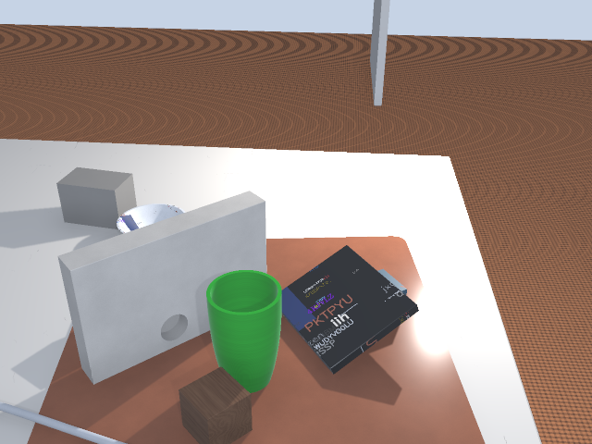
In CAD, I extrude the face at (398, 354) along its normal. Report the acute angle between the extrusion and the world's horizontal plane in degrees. 90
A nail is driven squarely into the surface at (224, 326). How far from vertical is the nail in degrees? 89
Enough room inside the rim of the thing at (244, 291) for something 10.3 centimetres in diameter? No.
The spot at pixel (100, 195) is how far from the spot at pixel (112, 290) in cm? 27.5
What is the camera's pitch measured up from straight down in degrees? 60
